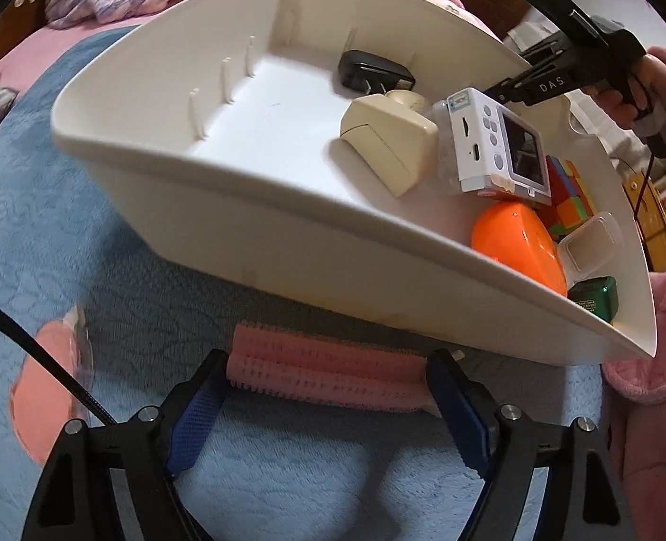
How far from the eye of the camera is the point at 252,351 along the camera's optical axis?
0.337 ft

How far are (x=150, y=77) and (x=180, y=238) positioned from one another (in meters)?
0.069

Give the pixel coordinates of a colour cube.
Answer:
(572, 192)

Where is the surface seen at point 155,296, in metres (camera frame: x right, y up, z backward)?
(-0.082, -0.012, -0.116)

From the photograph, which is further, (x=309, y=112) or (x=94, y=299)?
(x=309, y=112)

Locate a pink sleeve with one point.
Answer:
(648, 386)

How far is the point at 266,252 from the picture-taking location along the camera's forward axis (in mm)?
83

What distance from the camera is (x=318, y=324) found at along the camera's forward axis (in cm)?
13.4

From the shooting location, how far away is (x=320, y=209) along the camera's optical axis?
5.5cm

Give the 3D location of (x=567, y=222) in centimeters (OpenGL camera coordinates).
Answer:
(17.1, 3.5, -15.9)

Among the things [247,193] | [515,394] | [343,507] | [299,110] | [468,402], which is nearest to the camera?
[247,193]

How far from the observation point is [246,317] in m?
0.126

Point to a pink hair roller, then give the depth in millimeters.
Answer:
[326, 372], 107 millimeters

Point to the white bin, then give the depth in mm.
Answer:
(231, 206), 61 mm

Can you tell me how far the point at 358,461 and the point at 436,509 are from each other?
6.3 centimetres

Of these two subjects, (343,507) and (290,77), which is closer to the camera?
(343,507)

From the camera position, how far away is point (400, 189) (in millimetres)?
162

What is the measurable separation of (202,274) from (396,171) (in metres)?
0.117

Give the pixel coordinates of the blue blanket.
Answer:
(65, 244)

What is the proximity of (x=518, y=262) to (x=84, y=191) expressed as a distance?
9.47 inches

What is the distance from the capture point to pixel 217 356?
10.1 cm

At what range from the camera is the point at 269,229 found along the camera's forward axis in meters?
0.069

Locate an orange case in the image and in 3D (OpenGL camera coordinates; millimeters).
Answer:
(515, 244), at (92, 14, -125)
